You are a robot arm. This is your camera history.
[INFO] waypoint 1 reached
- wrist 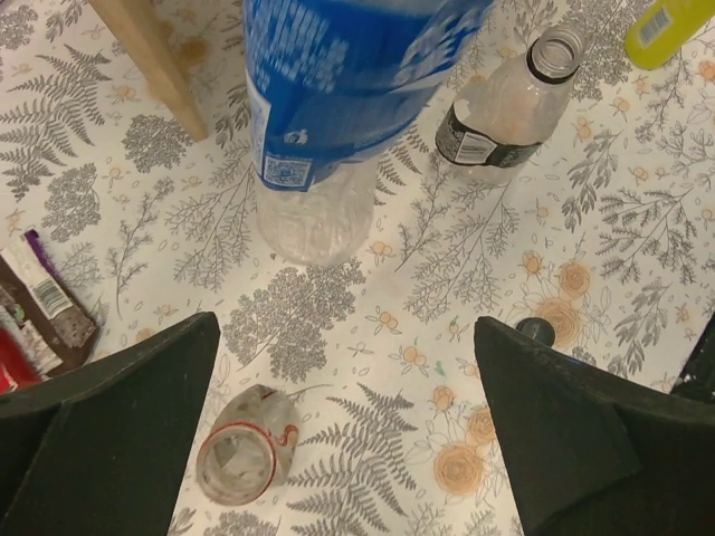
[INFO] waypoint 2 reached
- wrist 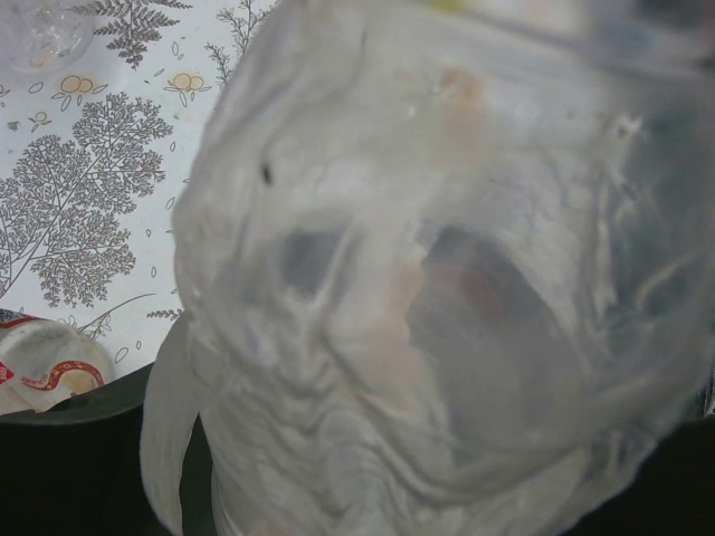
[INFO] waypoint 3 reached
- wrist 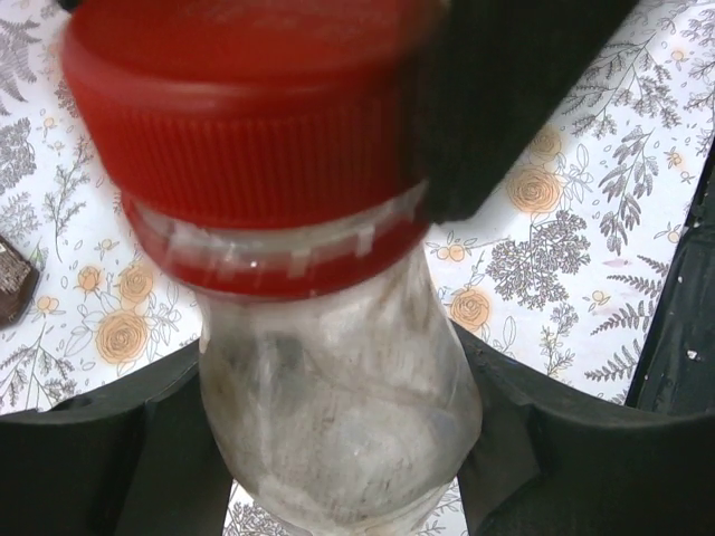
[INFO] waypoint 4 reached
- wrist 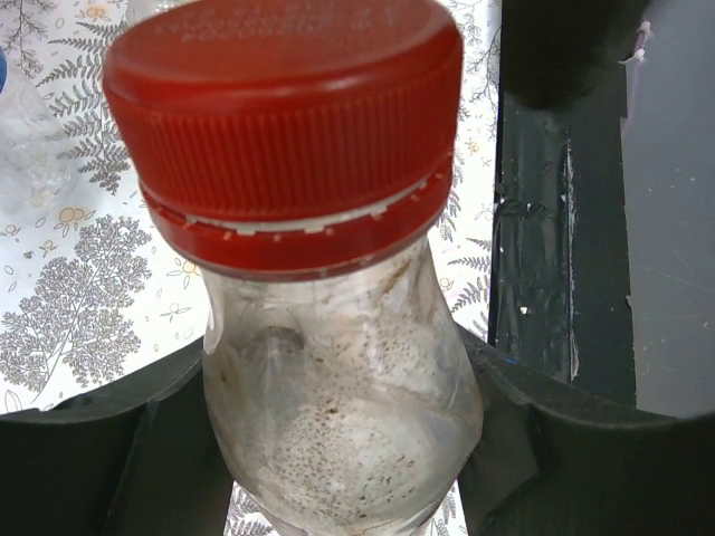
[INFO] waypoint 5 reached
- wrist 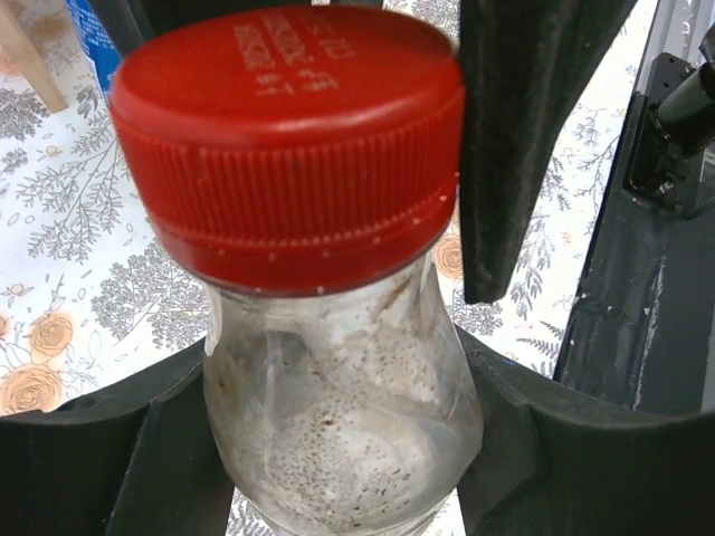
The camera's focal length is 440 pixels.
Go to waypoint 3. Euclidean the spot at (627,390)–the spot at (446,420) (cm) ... 26
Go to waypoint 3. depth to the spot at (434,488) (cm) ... 9
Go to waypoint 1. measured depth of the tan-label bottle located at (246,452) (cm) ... 23
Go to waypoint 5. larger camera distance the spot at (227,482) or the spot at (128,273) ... spot at (128,273)
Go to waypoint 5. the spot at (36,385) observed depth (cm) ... 29
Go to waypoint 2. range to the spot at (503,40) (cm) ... 26
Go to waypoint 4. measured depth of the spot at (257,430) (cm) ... 8
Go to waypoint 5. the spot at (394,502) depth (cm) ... 8
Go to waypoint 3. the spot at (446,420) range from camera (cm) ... 9
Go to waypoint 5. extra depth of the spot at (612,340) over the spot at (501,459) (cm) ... 28
